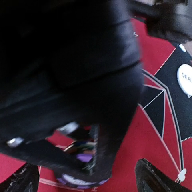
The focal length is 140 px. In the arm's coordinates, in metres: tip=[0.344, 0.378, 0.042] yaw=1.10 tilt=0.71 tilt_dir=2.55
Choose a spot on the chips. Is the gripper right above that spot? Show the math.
Chips: pixel (83, 151)
Going straight down, the gripper lands at: (86, 168)
Error right in the picture ≈ -0.003 m
Error up in the picture ≈ 0.015 m
Picture right, in the arm's axes = (cos(yaw), sin(yaw)) = (cos(1.10), sin(1.10)) = (0.454, 0.891)
Picture up, in the arm's axes = (-sin(yaw), cos(yaw)) = (-0.891, 0.454)
Move = error right × picture right + error up × picture up = -0.003 × (0.454, 0.891) + 0.015 × (-0.891, 0.454) = (-0.015, 0.004) m
New position = tip + move = (0.344, 0.378) + (-0.015, 0.004) = (0.329, 0.382) m
Length of the move = √((-0.015)² + 0.004²) = 0.016 m
Lined up (within 0.02 m)? 0.016 < 0.02, so yes
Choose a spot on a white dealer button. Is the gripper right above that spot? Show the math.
White dealer button: pixel (188, 80)
Going straight down, the gripper lands at: (86, 168)
Error right in the picture ≈ 0.151 m
Error up in the picture ≈ 0.088 m
Picture right, in the arm's axes = (cos(yaw), sin(yaw)) = (cos(1.10), sin(1.10)) = (0.454, 0.891)
Picture up, in the arm's axes = (-sin(yaw), cos(yaw)) = (-0.891, 0.454)
Move = error right × picture right + error up × picture up = 0.151 × (0.454, 0.891) + 0.088 × (-0.891, 0.454) = (-0.010, 0.174) m
New position = tip + move = (0.344, 0.378) + (-0.010, 0.174) = (0.334, 0.552) m
Length of the move = √((-0.010)² + 0.174²) = 0.174 m
Lined up (within 0.02 m)? 0.174 ≥ 0.02, so no
